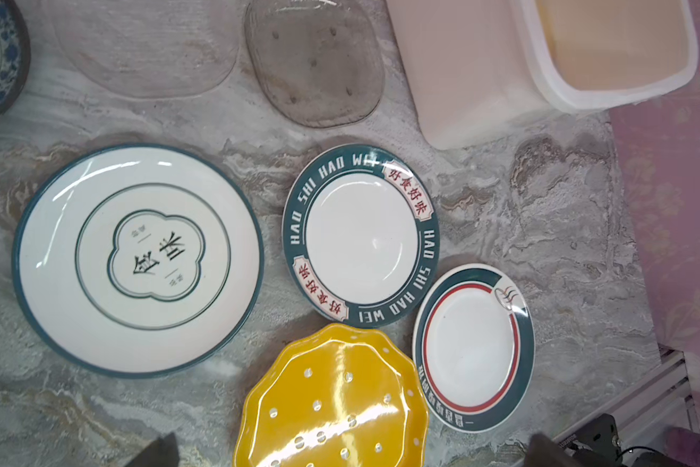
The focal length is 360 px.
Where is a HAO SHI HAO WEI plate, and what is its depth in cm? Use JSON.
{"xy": [360, 231], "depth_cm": 38.6}
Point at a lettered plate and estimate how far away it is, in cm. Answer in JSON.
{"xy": [473, 346], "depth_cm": 43.7}
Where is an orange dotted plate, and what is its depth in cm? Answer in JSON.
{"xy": [335, 417], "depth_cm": 35.8}
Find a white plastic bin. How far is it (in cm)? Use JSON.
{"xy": [537, 27], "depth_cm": 25.7}
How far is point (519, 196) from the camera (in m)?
0.491
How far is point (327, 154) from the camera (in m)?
0.363
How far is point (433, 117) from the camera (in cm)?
39.2
